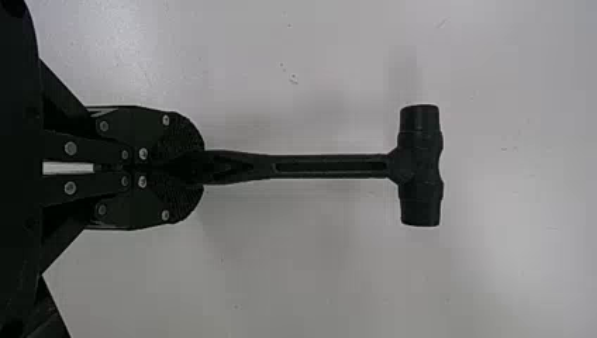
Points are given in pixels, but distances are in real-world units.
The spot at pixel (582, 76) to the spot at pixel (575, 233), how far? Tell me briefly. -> I get 13.3 cm.
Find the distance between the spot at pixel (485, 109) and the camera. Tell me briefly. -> That's 24.1 cm.
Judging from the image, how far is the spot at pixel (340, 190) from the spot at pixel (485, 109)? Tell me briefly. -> ~13.3 cm
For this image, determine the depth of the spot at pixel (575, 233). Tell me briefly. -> 26.5 cm from the camera.
